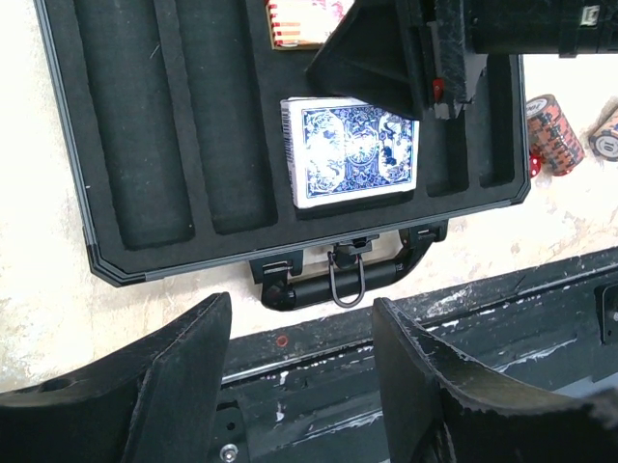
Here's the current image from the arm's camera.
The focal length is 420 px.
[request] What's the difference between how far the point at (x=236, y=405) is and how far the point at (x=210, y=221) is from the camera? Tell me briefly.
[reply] Approximately 2.6in.
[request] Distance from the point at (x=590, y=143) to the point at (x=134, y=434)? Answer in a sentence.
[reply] I get 20.3in.
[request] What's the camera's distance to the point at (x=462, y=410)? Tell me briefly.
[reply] Roughly 2.3in.
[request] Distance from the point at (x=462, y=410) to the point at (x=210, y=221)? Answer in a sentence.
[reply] I get 8.4in.
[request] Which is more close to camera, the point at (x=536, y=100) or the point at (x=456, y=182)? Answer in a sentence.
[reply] That's the point at (x=456, y=182).
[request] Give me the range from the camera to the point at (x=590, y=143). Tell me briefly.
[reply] Close to 17.3in.
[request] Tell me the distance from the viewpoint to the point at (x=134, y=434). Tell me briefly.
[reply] 2.8in.
